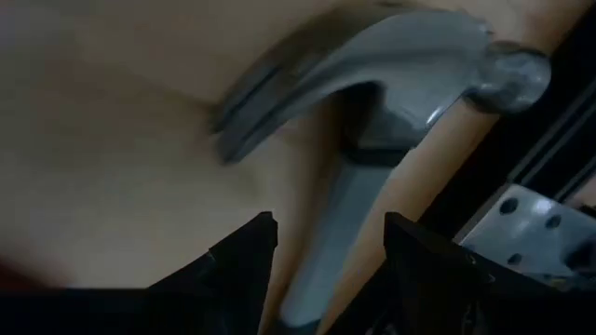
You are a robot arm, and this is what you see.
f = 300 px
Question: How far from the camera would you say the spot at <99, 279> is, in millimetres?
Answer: 106 millimetres.

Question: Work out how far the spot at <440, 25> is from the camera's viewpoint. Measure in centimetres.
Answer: 7.6 centimetres.

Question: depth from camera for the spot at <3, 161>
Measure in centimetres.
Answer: 7.5 centimetres.

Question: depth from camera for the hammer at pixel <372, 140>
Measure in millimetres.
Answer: 91 millimetres.

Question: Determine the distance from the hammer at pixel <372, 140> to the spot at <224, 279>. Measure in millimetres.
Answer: 57 millimetres.

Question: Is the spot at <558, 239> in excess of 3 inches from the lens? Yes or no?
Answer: Yes.

